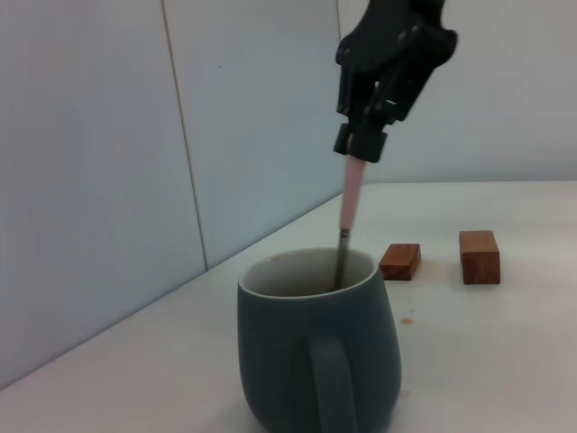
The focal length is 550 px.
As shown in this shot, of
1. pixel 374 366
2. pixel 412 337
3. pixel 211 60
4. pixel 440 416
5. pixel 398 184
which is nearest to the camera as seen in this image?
pixel 374 366

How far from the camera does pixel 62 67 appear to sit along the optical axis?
0.435m

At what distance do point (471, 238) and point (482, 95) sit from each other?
0.369 meters

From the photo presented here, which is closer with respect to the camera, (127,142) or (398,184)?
(127,142)

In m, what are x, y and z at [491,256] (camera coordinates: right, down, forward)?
(0.171, 0.031, 0.452)

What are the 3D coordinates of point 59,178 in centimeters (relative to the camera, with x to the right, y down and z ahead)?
(-17.6, -3.2, 43.7)

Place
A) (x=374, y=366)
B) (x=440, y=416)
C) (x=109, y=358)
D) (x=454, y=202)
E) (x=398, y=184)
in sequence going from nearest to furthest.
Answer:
(x=374, y=366), (x=440, y=416), (x=109, y=358), (x=454, y=202), (x=398, y=184)

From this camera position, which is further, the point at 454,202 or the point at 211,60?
the point at 454,202

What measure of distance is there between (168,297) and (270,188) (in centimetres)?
21.8

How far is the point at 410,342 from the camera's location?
0.387 metres

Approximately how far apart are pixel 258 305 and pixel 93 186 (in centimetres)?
24.6

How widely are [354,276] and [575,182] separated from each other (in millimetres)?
538

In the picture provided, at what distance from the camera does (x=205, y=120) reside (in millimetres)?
581

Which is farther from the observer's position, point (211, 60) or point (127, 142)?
point (211, 60)

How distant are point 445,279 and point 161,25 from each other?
35.2cm

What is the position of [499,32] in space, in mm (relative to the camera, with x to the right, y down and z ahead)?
(295, -254, 754)

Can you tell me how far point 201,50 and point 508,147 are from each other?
0.466 metres

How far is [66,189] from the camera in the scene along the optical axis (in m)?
0.442

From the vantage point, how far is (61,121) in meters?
0.436

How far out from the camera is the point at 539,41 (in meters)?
0.735

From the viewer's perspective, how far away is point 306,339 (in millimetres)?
267

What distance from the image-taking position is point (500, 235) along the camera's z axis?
57.2cm

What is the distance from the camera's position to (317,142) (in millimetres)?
800
